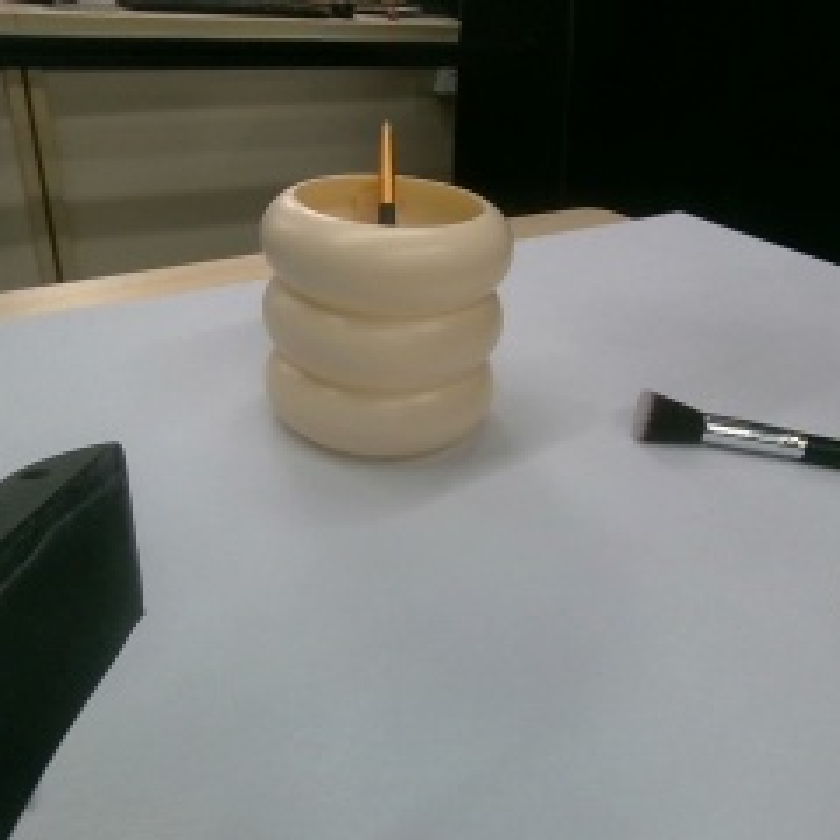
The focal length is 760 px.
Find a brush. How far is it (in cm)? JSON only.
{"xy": [670, 421], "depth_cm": 34.6}
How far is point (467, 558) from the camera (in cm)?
27.3
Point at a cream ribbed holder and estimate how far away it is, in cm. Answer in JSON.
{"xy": [379, 292], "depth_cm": 27.7}
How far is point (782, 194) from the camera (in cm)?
115.6
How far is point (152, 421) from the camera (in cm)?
33.4
